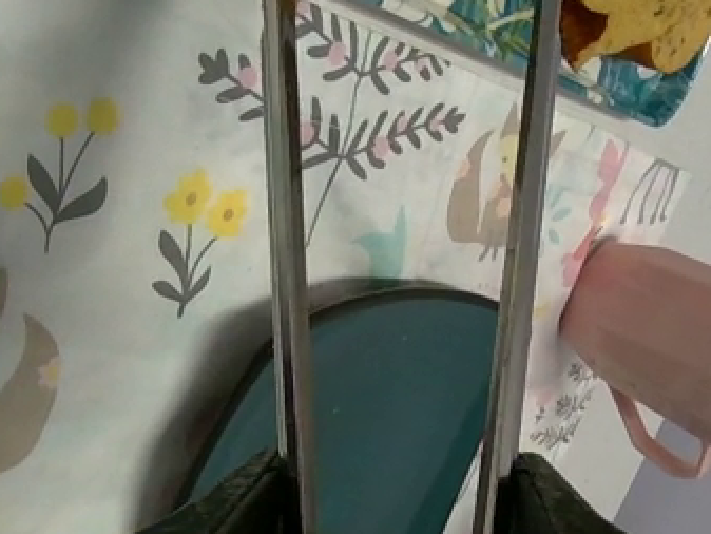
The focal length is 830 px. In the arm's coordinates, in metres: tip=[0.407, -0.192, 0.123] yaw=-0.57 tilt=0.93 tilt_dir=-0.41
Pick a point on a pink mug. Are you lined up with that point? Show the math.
Pink mug: pixel (690, 340)
Going straight down, the gripper lands at: (69, 270)
Gap right in the image ≈ 0.238 m
Gap up in the image ≈ -0.147 m
Image right, in the arm's axes = (cos(yaw), sin(yaw)) = (cos(-0.57), sin(-0.57)) = (0.842, -0.540)
Image up, in the arm's axes = (-sin(yaw), cos(yaw)) = (0.540, 0.842)
Move = gap right × image right + gap up × image up = 0.238 × (0.842, -0.540) + (-0.147) × (0.540, 0.842) = (0.121, -0.252) m
Goal = tip + move = (0.407, -0.192) + (0.121, -0.252) = (0.528, -0.444) m
Length of the move = √(0.121² + (-0.252)²) = 0.280 m
Lined up (within 0.02 m)? 0.280 ≥ 0.02, so no
